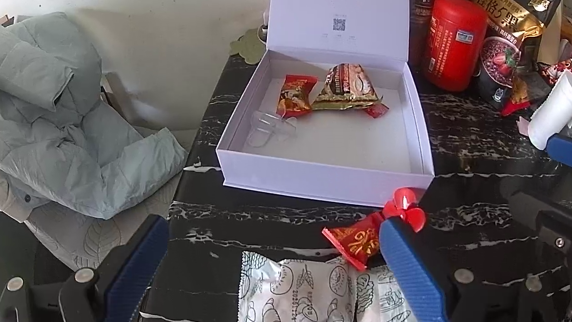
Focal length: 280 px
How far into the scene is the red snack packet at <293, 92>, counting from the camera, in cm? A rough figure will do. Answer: In camera coordinates, the red snack packet at <293, 92> has a depth of 39 centimeters.
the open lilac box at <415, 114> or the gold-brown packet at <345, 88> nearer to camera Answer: For the open lilac box at <415, 114> versus the gold-brown packet at <345, 88>, closer to the camera is the open lilac box.
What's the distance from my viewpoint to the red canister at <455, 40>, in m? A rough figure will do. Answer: From the lens, the red canister at <455, 40> is about 0.36 meters away.
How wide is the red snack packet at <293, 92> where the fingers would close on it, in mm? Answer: The real width of the red snack packet at <293, 92> is roughly 43 millimeters.
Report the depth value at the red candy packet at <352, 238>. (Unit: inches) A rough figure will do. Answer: Seen from the camera, the red candy packet at <352, 238> lies at a depth of 9 inches.
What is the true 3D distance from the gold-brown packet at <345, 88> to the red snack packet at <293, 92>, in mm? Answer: The red snack packet at <293, 92> lies at a distance from the gold-brown packet at <345, 88> of about 74 millimeters.
